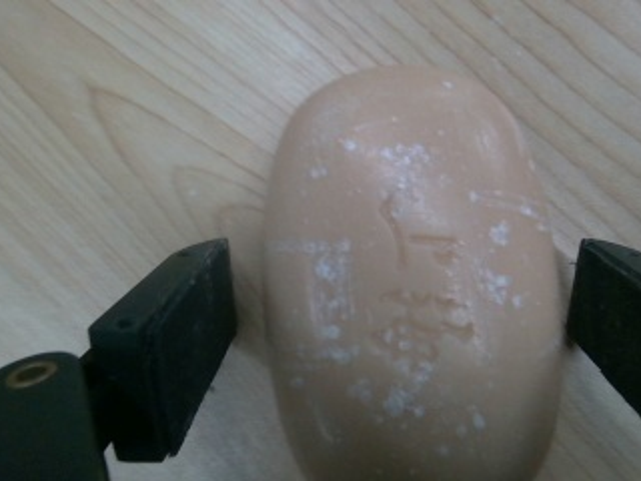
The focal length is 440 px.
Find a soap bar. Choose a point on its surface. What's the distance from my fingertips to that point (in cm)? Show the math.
Where the fingertips would meet: at (402, 265), depth ~ 11.2 cm
Soap bar: at (413, 327), depth ~ 6.6 cm
Ahead = object depth - fingertip depth = 6.6 - 11.2 = -4.6 cm
Right of the fingertips ~ -0.2 cm
Down from the fingertips ~ 0.7 cm
Total distance = sqrt(ahead**2 + right**2 + down**2) = sqrt((-4.6)**2 + (-0.2)**2 + 0.7**2) = 4.7 cm
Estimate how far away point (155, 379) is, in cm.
6.1
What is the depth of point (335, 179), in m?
0.071
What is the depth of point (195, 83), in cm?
11.1
